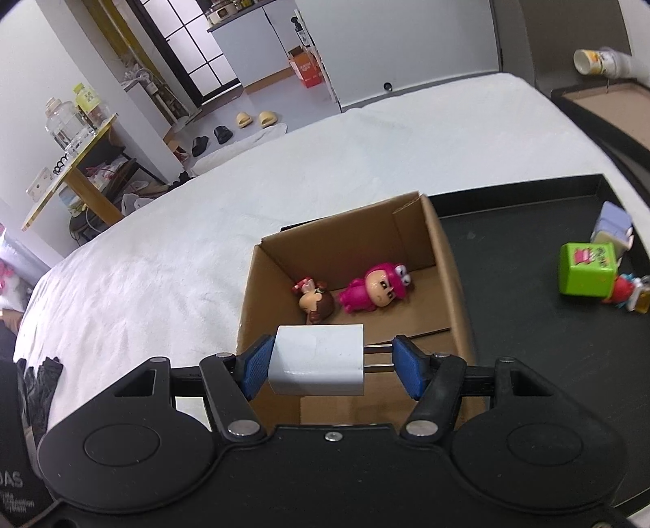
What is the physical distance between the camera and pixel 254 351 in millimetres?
109

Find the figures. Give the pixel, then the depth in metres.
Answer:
(375, 288), 0.248 metres

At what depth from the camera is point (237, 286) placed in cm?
36.9

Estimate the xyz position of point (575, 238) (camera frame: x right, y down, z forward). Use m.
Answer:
(0.251, -0.031, 0.240)

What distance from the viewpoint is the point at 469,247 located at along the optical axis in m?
0.28

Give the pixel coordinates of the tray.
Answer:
(528,345)

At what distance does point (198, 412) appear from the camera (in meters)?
0.28

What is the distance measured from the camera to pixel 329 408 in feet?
0.76

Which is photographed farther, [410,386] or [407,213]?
[407,213]

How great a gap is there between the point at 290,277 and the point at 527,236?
242mm

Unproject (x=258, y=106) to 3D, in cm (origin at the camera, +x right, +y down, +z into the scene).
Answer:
(-54.3, -116.2, 191.5)

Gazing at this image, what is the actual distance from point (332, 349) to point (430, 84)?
1.54m

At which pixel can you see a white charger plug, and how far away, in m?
(319, 358), 0.122 m

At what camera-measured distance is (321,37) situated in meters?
1.08

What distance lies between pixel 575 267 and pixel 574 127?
0.998 feet

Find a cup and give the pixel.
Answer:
(597,61)

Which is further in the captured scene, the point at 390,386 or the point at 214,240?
the point at 214,240

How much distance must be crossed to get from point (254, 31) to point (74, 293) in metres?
2.23

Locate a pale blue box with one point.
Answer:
(613, 227)

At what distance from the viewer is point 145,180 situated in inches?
54.20

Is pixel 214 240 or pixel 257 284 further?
pixel 214 240

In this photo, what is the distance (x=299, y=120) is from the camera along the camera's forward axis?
1.56m

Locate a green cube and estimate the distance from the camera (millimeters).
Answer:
(586, 274), 184 millimeters
